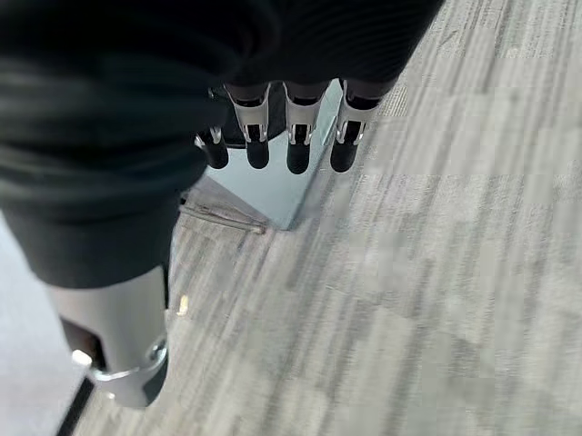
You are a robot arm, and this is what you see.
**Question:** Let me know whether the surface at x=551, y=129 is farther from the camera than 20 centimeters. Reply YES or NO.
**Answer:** YES

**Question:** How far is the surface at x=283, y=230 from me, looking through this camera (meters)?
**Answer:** Its depth is about 0.759 meters.

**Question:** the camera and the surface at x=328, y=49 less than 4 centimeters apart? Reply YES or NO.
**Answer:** NO

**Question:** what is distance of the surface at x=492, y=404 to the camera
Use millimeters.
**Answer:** 461 millimeters or so.

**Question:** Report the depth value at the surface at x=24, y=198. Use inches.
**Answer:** 1.8 inches.

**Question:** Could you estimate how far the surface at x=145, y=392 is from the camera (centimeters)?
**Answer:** Around 8.8 centimeters.

